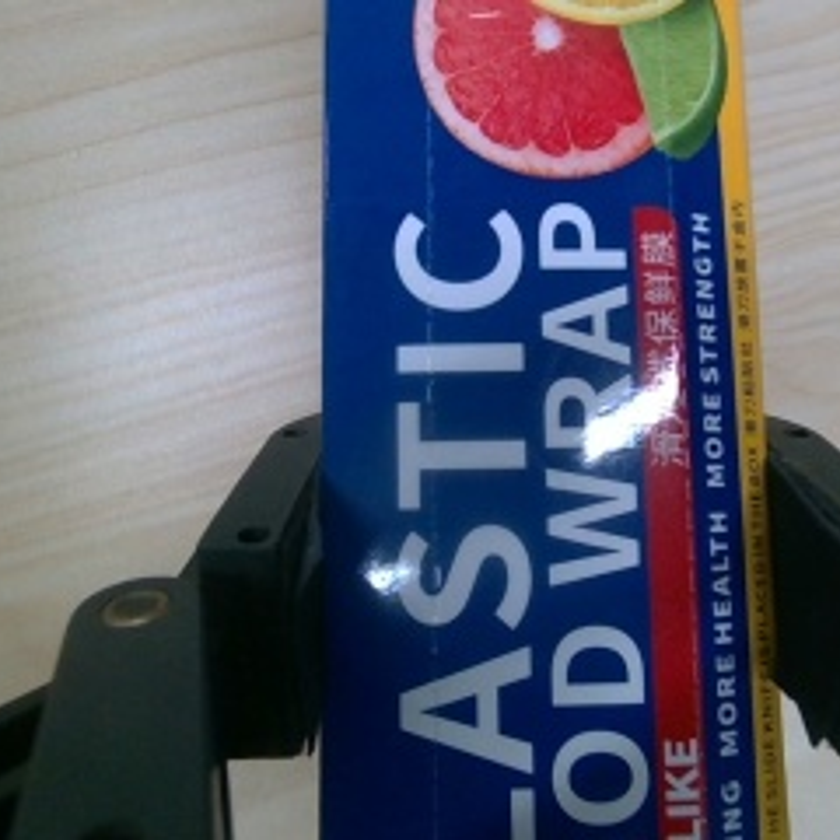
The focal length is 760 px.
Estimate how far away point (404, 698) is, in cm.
8.2
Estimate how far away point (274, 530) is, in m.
0.07
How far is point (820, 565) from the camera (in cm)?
7.8
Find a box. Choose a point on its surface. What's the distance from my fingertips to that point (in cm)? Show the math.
Where the fingertips would meet: pixel (527, 470), depth ≈ 11.4 cm
Box: pixel (551, 708), depth ≈ 8.2 cm
Ahead = object depth - fingertip depth = 8.2 - 11.4 = -3.2 cm
Right of the fingertips ≈ 0.0 cm
Down from the fingertips ≈ 2.4 cm
Distance = √(ahead² + right² + down²) = √((-3.2)² + 0.0² + 2.4²) = 4.0 cm
